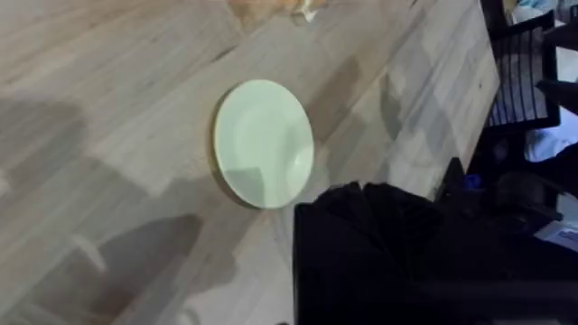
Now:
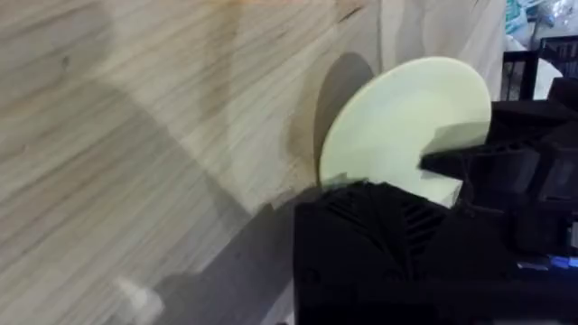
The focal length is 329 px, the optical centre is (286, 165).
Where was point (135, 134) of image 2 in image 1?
[44, 157]
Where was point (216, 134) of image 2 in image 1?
[105, 152]
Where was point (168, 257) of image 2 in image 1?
[79, 226]
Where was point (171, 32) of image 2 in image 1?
[60, 101]
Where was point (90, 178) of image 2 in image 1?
[19, 182]
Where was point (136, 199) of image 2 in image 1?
[50, 192]
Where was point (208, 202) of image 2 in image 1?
[105, 193]
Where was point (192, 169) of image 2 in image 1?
[89, 174]
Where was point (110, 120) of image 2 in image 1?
[27, 152]
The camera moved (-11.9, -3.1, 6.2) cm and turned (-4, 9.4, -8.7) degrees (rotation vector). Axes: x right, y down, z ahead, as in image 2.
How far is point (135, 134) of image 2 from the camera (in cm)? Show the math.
In image 1: (44, 157)
Lens distortion: small
With the camera's turn undone = (44, 157) rotated by (4, -9.4, 8.7) degrees = (-47, 84)
Disparity in x = -47 − 135 = -182 px
Pixels from centre = -47 − 286 = -333 px
Depth = (focal length × move right − pixels from centre × move ahead) ÷ disparity = (329 × (-11.9) − (-333) × 6.2) ÷ (-182) = (-3915.1 − (-2064.6)) ÷ (-182) = -1850.5 ÷ (-182) = 10.2 cm
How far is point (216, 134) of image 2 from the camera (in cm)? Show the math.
In image 1: (105, 152)
Lens distortion: small
With the camera's turn undone = (105, 152) rotated by (4, -9.4, 8.7) degrees = (32, 91)
Disparity in x = 32 − 216 = -184 px
Pixels from centre = 32 − 286 = -254 px
Depth = (focal length × move right − pixels from centre × move ahead) ÷ disparity = (329 × (-11.9) − (-254) × 6.2) ÷ (-184) = (-3915.1 − (-1574.8)) ÷ (-184) = -2340.3 ÷ (-184) = 12.7 cm
